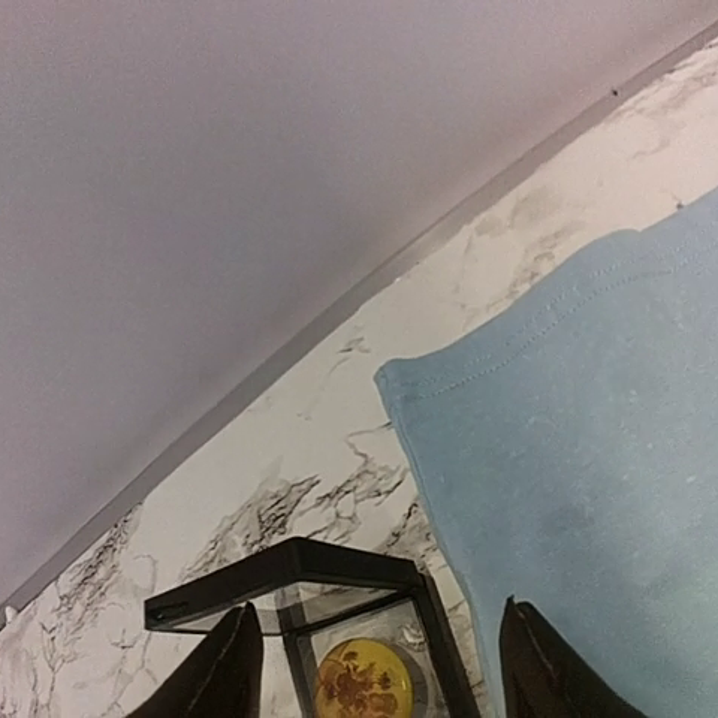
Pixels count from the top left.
(1) depth from camera for the cloth at (627, 448)
In mm, please.
Solution: 161
(2) How far do I shift left or right to line up with the cloth at (627, 448) in mm?
Solution: 87 to the right
